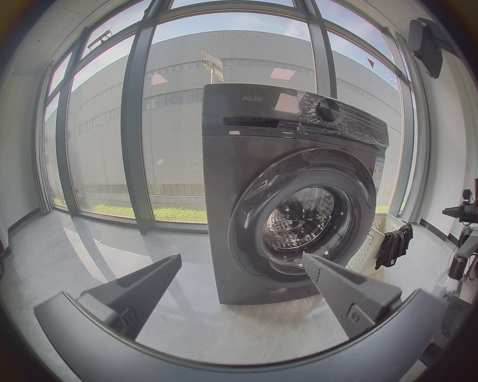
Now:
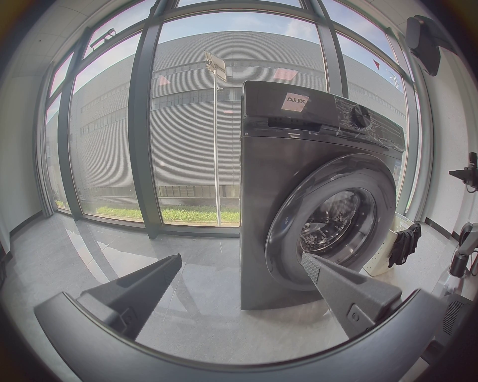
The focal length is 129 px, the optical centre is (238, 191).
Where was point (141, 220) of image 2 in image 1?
[133, 216]
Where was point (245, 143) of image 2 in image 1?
[206, 142]
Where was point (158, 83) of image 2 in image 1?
[151, 83]
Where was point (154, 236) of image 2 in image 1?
[145, 232]
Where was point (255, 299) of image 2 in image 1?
[234, 293]
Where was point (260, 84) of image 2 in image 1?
[220, 86]
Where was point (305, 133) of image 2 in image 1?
[264, 130]
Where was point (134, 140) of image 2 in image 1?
[126, 139]
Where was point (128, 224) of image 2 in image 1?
[120, 220]
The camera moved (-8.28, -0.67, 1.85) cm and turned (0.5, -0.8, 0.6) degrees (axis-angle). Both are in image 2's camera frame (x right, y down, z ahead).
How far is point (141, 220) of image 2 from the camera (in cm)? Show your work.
In image 1: (133, 216)
Lens distortion: too large to triangulate
Depth ~ 106.6 cm
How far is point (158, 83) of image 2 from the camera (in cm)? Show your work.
In image 1: (151, 83)
Lens distortion: too large to triangulate
Depth ~ 71.7 cm
